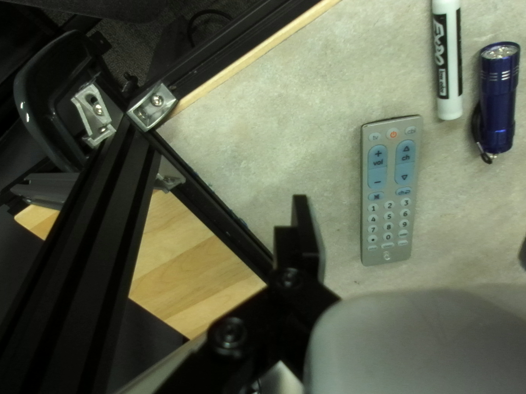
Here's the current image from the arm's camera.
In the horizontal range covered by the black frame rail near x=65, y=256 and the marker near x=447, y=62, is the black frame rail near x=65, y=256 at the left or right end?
Left
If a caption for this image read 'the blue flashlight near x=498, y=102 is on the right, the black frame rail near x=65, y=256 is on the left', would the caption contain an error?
No
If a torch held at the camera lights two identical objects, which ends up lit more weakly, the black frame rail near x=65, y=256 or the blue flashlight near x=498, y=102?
The blue flashlight
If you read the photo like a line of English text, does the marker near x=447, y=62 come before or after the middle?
After
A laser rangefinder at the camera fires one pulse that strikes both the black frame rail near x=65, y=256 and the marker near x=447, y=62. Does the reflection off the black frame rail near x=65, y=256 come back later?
No
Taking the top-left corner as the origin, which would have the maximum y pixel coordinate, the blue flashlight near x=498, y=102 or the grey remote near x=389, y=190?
The grey remote
